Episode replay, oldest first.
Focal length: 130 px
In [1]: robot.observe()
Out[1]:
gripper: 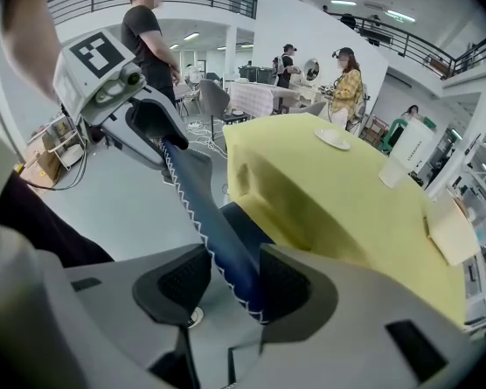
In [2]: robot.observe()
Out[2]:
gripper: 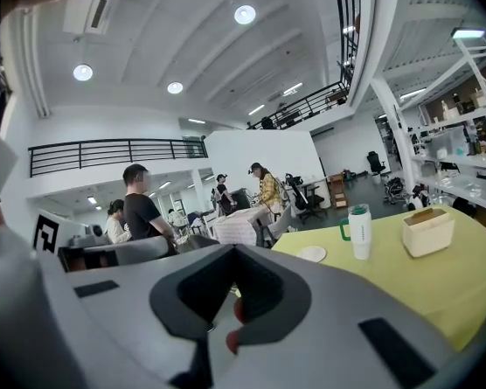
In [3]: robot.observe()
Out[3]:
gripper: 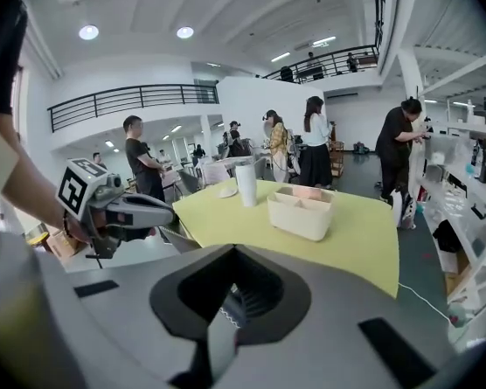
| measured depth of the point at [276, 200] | 19.9 inches |
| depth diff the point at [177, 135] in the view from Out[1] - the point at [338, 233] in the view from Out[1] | -2.1 inches |
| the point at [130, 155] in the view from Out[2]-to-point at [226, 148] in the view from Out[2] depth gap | 65.5 inches |
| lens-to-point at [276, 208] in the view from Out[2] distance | 89.1 inches |
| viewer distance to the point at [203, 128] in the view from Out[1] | 79.2 inches |
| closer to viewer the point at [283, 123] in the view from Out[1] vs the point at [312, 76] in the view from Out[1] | the point at [283, 123] in the view from Out[1] |
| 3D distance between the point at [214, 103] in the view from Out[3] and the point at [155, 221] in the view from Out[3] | 238.8 inches |
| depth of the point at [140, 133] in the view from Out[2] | 135.8 inches |
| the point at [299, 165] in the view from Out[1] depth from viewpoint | 12.3 inches |
